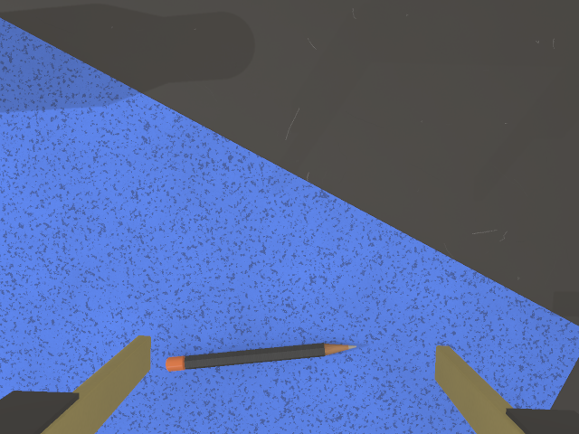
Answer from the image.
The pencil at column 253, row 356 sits 23.6 centimetres from the camera.
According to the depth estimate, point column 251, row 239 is 24.2 centimetres from the camera.
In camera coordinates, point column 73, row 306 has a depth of 24.4 centimetres.
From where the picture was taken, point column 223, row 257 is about 24.2 centimetres away.
